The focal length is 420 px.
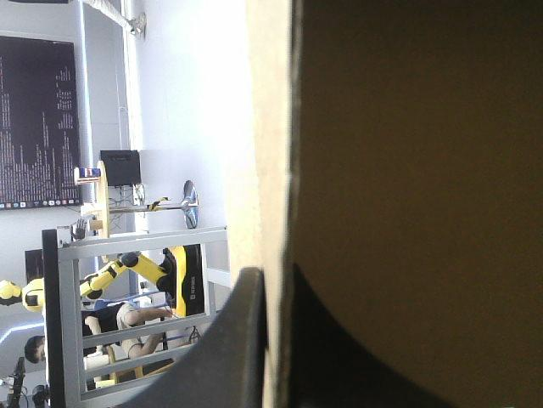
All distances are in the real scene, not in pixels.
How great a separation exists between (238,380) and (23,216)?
12.673 feet

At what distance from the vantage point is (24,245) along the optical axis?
3387 millimetres

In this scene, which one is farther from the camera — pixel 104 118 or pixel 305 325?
pixel 104 118

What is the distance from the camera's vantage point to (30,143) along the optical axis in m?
3.391

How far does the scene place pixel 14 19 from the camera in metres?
3.270

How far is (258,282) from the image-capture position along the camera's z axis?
0.335 feet

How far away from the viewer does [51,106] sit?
11.299ft

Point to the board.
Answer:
(407, 170)

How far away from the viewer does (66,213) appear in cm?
352.6

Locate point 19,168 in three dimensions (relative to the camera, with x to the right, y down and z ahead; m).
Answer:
(-1.970, -0.114, 3.356)

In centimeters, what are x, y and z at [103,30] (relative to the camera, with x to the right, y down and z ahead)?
(-139.4, -129.3, 358.0)

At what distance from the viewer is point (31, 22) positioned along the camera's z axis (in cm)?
332.4

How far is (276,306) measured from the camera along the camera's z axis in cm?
9.4

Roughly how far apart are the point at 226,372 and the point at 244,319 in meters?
0.018

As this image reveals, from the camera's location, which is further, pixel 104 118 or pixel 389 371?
pixel 104 118

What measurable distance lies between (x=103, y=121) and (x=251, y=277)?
382.6 centimetres

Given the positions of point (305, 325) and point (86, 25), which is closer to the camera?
point (305, 325)

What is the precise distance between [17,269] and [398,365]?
3859 mm
